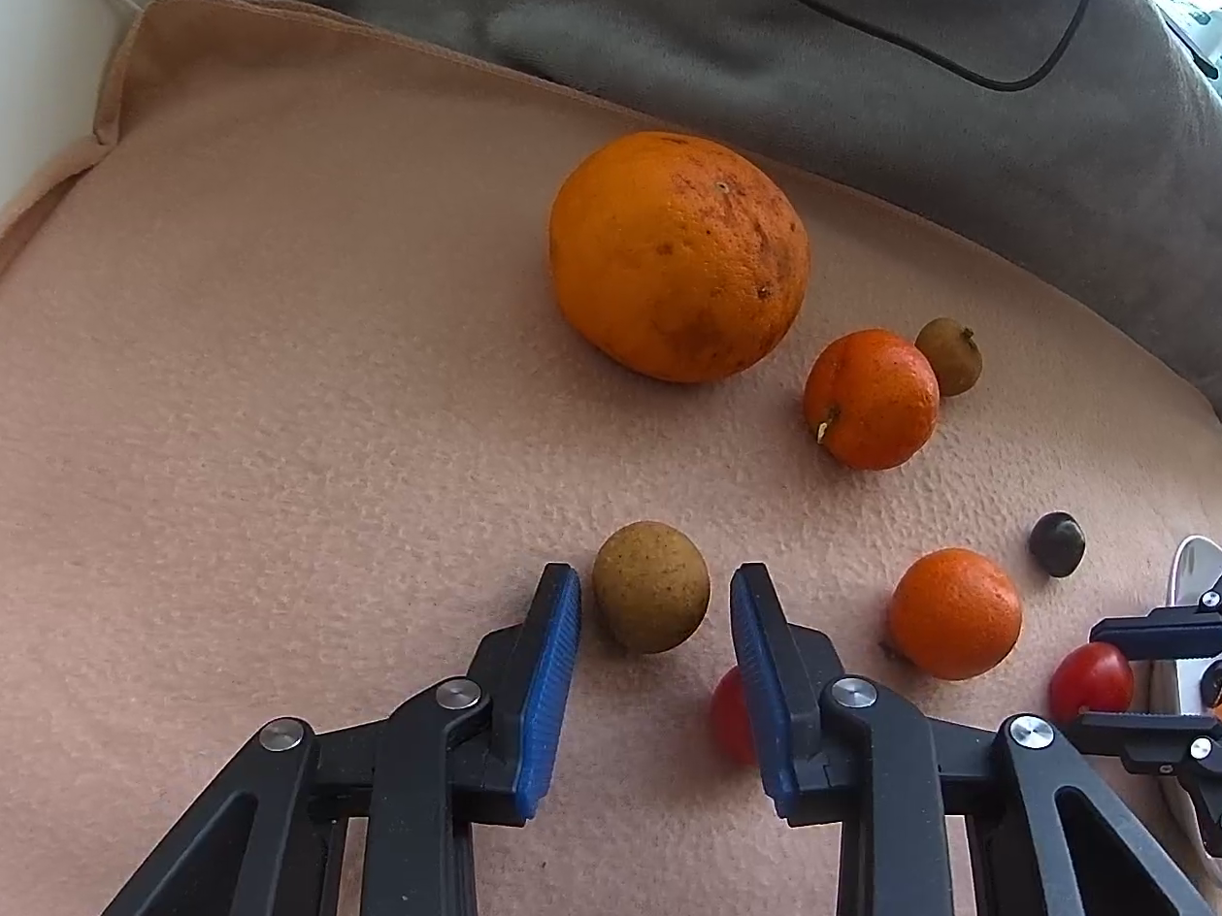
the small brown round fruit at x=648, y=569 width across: 23 millimeters
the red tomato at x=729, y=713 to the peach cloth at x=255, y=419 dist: 123 millimeters
